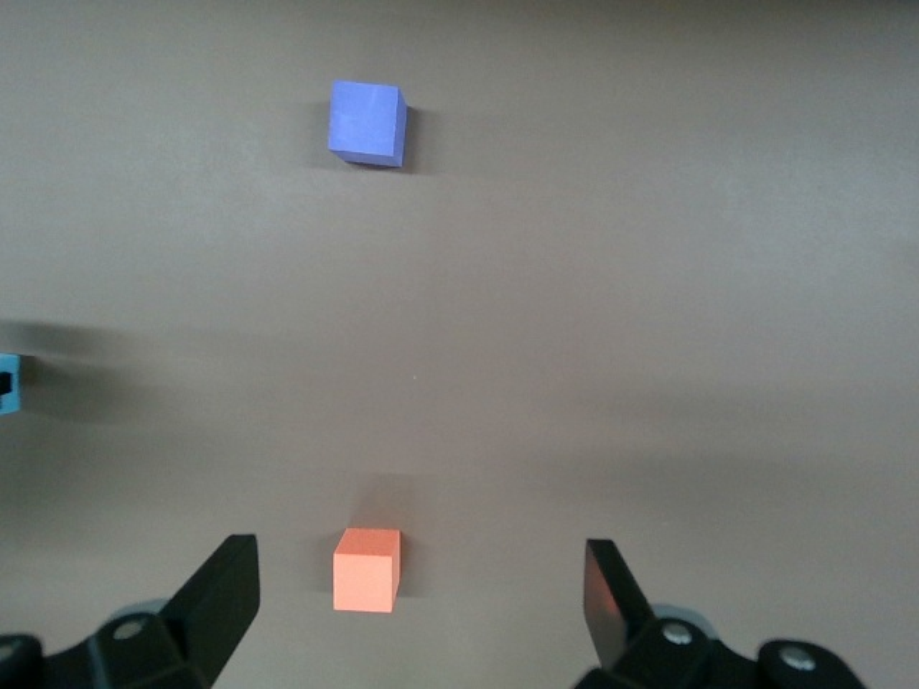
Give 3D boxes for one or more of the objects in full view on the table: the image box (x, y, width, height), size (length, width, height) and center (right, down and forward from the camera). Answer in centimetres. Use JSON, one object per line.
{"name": "orange cube", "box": [333, 528, 68, 85], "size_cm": [6.7, 6.7, 5.8], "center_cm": [-9.4, 23.8, 59.6]}

